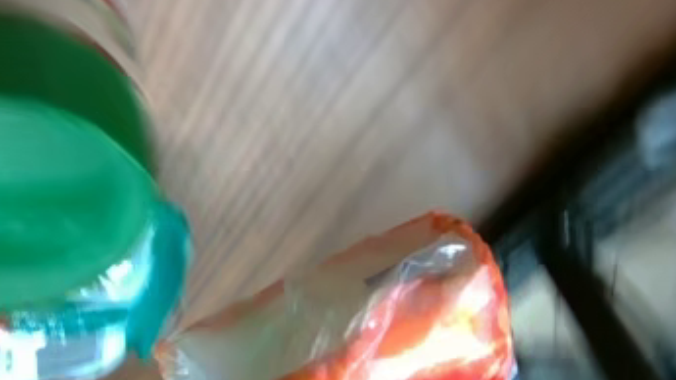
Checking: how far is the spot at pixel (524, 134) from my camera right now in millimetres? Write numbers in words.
Two hundred ninety-seven millimetres

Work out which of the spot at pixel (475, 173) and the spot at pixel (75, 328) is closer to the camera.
The spot at pixel (75, 328)

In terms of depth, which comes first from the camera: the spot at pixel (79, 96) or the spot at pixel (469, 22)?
The spot at pixel (79, 96)

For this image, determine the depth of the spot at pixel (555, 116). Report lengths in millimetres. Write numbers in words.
Two hundred ninety-four millimetres

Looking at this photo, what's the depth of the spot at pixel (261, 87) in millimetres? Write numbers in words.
Two hundred twenty-two millimetres

